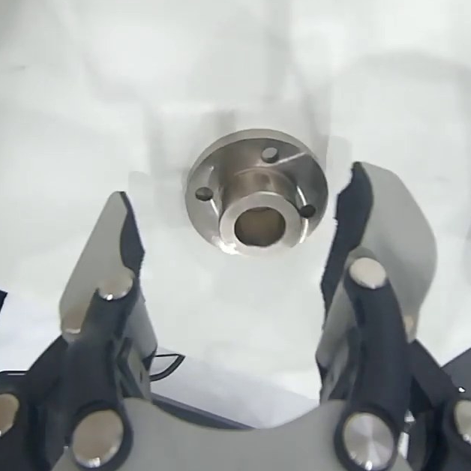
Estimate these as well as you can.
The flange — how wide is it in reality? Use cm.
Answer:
5.4 centimetres
